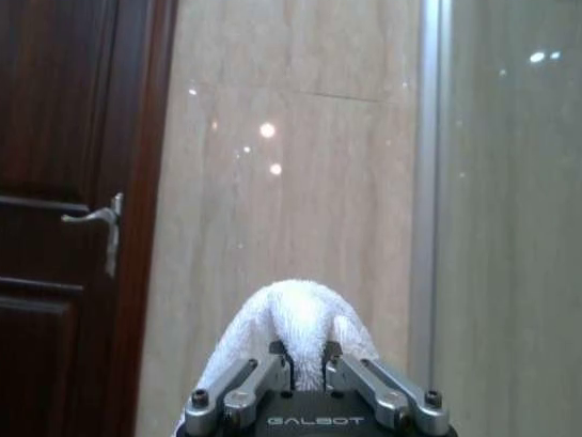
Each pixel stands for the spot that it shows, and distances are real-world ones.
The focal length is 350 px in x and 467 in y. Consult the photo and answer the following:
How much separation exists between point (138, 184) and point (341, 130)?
0.41m

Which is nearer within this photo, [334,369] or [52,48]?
[334,369]

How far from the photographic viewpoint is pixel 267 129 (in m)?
0.71

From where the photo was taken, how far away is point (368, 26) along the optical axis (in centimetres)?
73.9

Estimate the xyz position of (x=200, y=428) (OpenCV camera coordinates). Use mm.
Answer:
(-32, 56, 121)

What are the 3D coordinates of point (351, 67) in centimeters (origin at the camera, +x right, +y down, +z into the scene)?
(12.7, -23.5, 72.7)

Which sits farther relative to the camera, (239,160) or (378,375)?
(239,160)

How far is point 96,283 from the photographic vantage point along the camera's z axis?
76.4 centimetres

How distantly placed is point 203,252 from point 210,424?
0.57 m

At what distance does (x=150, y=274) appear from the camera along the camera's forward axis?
0.66 m

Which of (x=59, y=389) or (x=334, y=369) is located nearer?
(x=334, y=369)

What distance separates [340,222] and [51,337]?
0.66 metres

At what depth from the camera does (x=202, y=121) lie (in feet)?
2.33

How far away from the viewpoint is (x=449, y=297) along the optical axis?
2.131 feet

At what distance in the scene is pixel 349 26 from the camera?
73.9 centimetres

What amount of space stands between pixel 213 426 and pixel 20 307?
33.95 inches

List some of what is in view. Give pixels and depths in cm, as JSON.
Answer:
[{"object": "towel", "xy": [299, 314], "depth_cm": 19.8}]

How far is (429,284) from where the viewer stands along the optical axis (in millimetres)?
633
